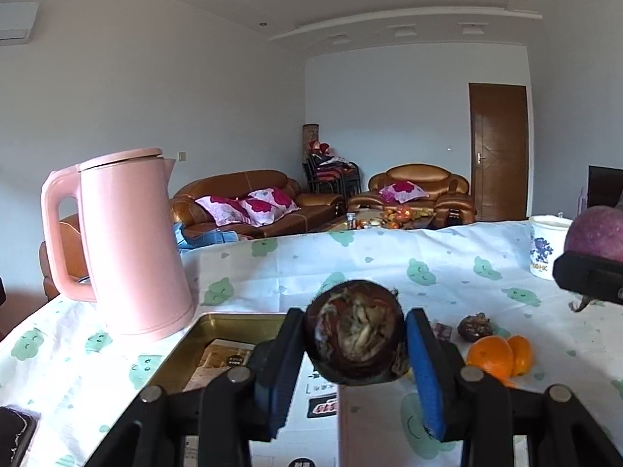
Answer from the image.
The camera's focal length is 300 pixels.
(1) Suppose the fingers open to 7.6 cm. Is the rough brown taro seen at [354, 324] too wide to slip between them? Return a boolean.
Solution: False
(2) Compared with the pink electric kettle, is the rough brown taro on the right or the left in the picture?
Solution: Right
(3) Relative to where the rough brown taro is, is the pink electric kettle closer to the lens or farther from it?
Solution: Farther
